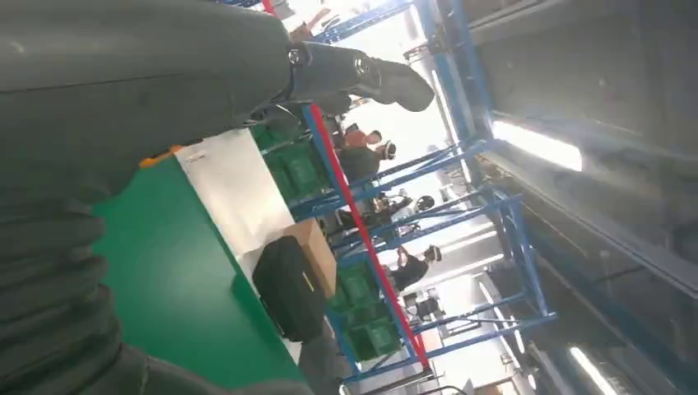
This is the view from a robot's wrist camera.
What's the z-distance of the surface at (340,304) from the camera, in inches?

109.2 in or so.

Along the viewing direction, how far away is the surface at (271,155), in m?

Around 2.302 m.

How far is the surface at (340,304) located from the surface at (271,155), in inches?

About 50.5 in.

